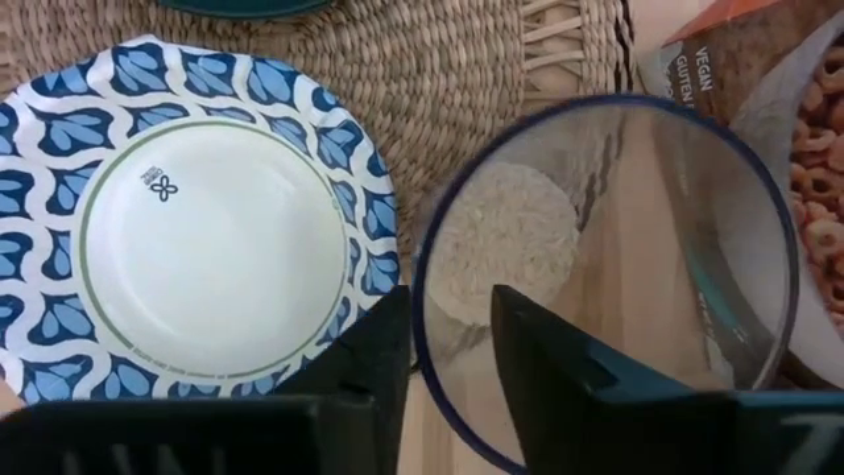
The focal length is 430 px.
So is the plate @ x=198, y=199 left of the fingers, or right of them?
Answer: left
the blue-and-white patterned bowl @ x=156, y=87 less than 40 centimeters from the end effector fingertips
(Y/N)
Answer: Y
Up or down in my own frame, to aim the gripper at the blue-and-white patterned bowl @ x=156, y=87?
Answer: up
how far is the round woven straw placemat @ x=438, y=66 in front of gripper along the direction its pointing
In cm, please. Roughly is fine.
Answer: 14 centimeters
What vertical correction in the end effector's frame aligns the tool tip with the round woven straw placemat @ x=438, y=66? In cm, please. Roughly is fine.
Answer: 6 centimeters up
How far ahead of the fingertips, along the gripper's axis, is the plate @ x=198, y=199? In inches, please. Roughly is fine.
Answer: 4 inches
